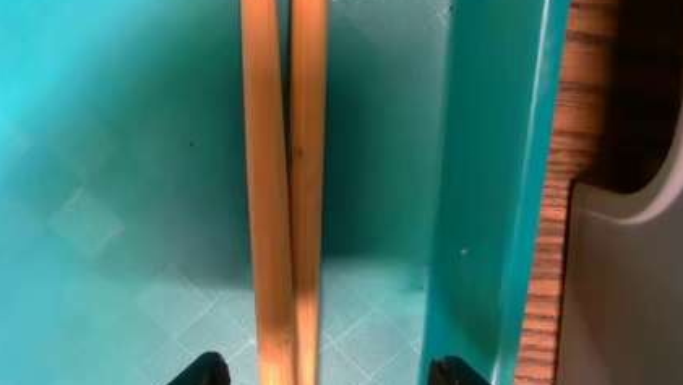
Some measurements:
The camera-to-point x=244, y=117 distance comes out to 4.1 inches.
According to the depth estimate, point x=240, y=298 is 4.5 inches from the camera.
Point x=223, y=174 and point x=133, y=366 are 2.0 inches apart.
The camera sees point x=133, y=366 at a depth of 4.7 inches.
